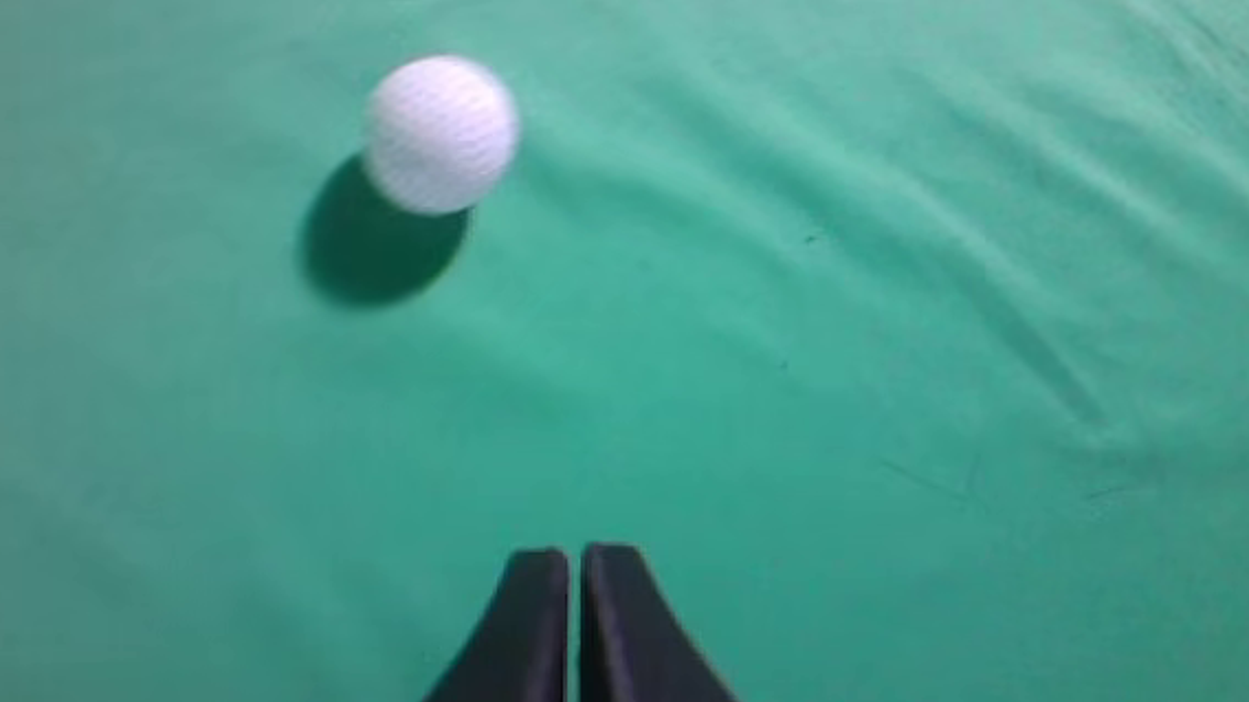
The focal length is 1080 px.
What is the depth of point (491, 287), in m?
0.301
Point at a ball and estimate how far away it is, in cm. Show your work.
Location: (443, 117)
Edges: (441, 56), (441, 212)
Span in pixels = 212 - 56 = 156 px
Real span ≈ 4.0 cm
Depth = focal length · real span / span in pixels = 1080 · 4.0 / 156 = 27.7 cm
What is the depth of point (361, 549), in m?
0.273
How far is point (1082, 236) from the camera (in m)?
0.347
